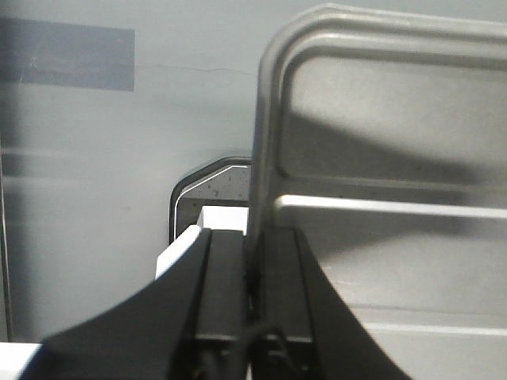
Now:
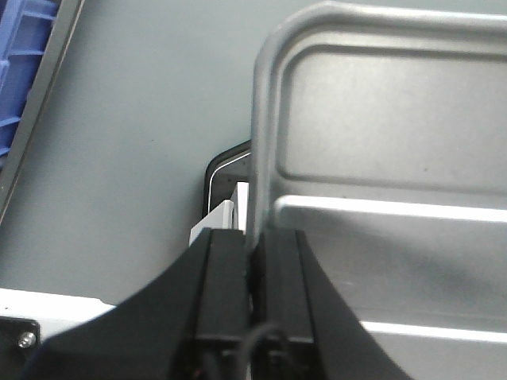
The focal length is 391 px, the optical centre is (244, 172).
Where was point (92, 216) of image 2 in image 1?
[45, 257]
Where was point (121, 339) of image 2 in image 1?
on the gripper
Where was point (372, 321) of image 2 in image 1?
hidden
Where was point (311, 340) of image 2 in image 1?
on the gripper
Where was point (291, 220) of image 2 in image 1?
moved
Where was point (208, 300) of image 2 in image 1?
on the gripper
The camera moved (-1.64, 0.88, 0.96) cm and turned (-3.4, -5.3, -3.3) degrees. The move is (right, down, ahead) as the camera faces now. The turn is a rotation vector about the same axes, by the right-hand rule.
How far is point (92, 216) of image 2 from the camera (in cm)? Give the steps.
Same point in image 1: (45, 257)
Lens distortion: small
Corrected for the turn = (45, 257) rotated by (3.4, 5.3, 3.3) degrees = (87, 220)
Disparity in x = 87 - 92 = -5 px, too small to triangulate
Estimated depth ~ 100.1 cm
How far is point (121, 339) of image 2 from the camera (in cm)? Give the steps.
Same point in image 1: it moves with the camera, so can't triangulate
Estimated depth ~ 6.5 cm
